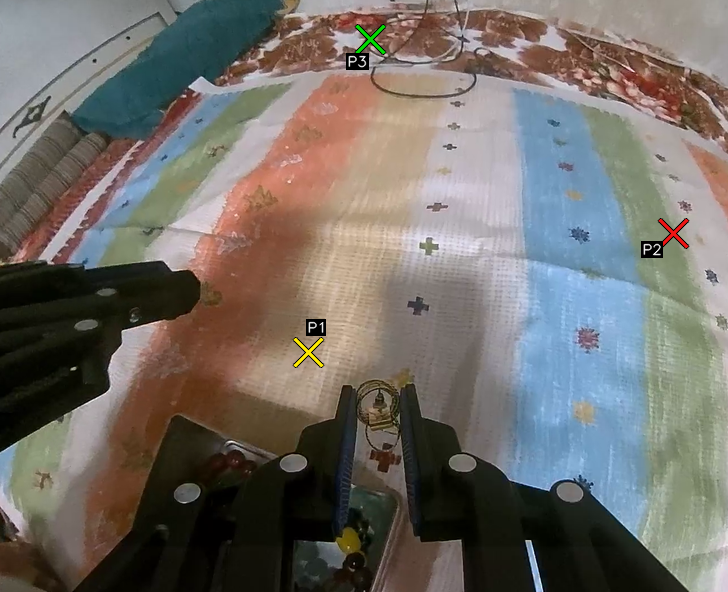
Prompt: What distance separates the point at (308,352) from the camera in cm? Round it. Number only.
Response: 26

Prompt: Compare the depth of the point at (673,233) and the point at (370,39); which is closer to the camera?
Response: point at (673,233)

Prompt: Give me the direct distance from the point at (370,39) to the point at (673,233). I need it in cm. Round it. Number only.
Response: 70

